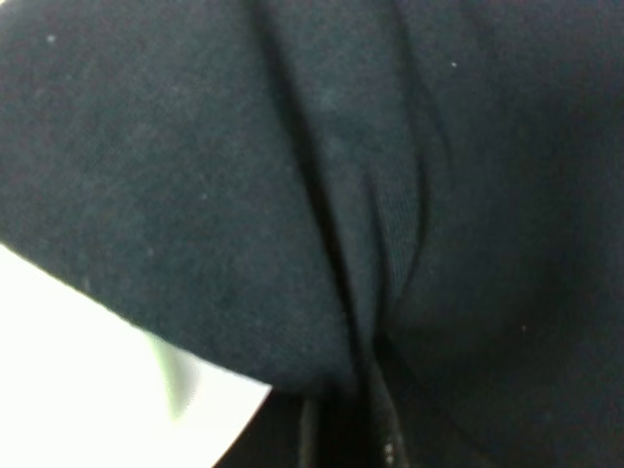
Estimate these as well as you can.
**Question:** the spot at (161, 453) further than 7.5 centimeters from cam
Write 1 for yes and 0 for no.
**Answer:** 1

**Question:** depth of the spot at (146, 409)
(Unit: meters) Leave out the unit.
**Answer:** 0.171

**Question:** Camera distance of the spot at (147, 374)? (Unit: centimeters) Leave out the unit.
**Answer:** 16.9

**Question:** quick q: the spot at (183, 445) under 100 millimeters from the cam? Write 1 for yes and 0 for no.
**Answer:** 0

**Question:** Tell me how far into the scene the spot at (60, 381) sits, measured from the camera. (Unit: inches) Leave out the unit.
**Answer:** 6.6

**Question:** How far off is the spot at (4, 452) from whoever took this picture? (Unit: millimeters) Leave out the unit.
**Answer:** 170

